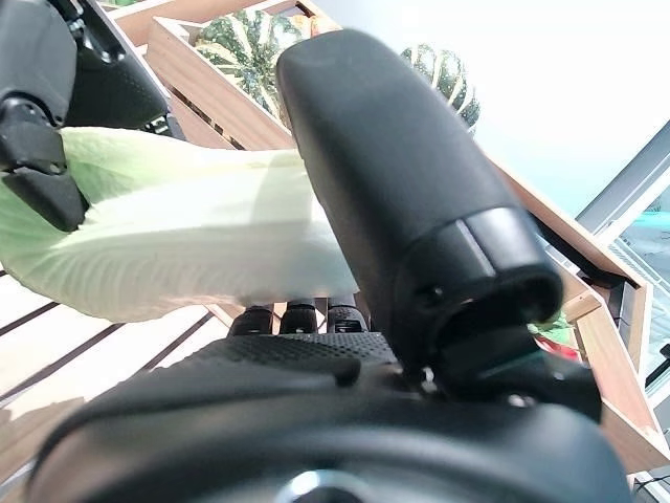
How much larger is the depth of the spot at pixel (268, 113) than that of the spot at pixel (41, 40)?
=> 28.1 centimeters
